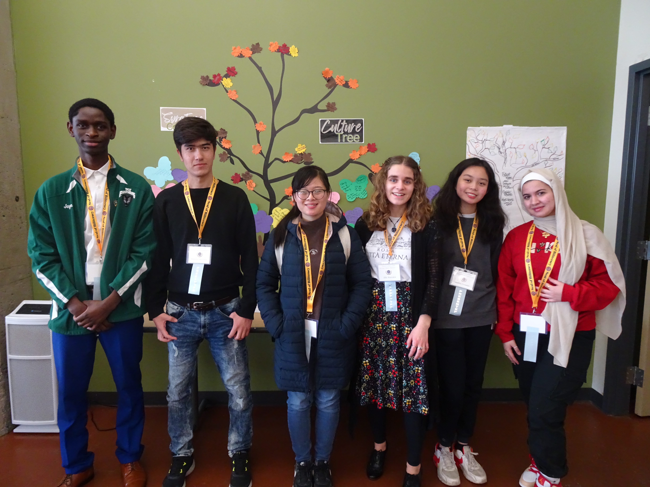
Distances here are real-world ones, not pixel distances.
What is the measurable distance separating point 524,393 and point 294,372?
1251 mm

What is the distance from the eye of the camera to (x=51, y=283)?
1.67 metres

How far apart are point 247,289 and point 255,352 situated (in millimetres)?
1107

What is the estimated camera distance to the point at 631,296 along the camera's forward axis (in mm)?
2447

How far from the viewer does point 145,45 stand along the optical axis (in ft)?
7.97

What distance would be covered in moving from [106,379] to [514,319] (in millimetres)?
2904

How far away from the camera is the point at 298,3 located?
7.89 ft

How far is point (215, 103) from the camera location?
2480 millimetres

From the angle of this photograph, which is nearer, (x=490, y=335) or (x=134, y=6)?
(x=490, y=335)

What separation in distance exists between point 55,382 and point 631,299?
396cm

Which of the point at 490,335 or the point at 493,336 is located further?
the point at 493,336

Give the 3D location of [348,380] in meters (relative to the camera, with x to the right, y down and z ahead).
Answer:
(0.12, 0.69, 1.75)

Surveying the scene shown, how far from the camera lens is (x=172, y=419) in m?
1.83

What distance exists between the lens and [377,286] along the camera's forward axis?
5.80 ft

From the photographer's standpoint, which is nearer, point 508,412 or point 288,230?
point 288,230

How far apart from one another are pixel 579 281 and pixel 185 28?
2877mm

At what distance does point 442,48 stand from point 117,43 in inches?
90.0

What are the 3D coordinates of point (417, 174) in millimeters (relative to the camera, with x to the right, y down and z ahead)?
(466, -345, 1739)

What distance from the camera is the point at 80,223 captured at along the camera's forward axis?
172 cm

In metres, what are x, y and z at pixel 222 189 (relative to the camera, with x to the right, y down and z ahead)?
(-0.53, -0.28, 1.80)

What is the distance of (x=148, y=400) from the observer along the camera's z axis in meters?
2.68
